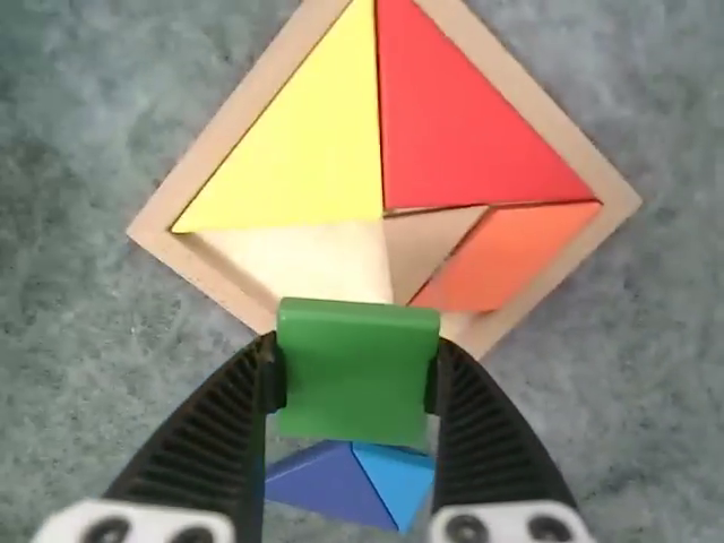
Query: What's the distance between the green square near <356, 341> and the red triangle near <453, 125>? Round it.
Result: 3 in
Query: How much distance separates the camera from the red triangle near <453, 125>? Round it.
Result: 6 in
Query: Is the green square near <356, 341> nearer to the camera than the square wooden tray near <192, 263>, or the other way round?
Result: the green square
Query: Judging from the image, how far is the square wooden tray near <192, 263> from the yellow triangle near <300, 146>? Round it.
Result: 2 in
